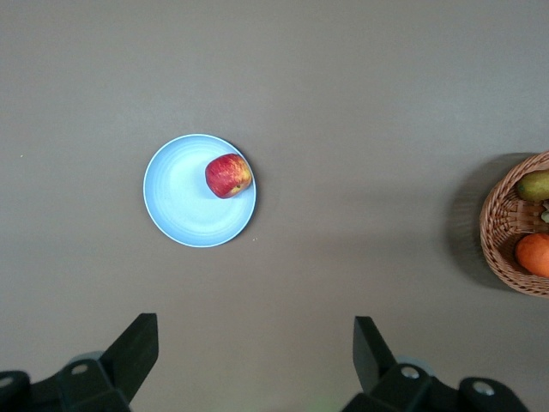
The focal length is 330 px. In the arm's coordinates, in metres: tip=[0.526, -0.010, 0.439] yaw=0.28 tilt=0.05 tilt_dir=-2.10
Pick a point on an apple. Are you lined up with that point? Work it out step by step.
Apple: at (227, 172)
Spot straight below the gripper: (281, 213)
Error right in the image: about -0.081 m
Error up in the image: about 0.076 m
Image right, in the arm's axes = (cos(yaw), sin(yaw)) = (cos(0.28), sin(0.28)) = (0.961, 0.276)
Image up, in the arm's axes = (-sin(yaw), cos(yaw)) = (-0.276, 0.961)
Move = error right * image right + error up * image up = -0.081 * (0.961, 0.276) + 0.076 * (-0.276, 0.961) = (-0.099, 0.051) m
New position = tip + move = (0.526, -0.010) + (-0.099, 0.051) = (0.427, 0.041) m
Length of the move = sqrt((-0.099)^2 + 0.051^2) = 0.111 m
Lined up (within 0.02 m)? 0.111 >= 0.02, so no
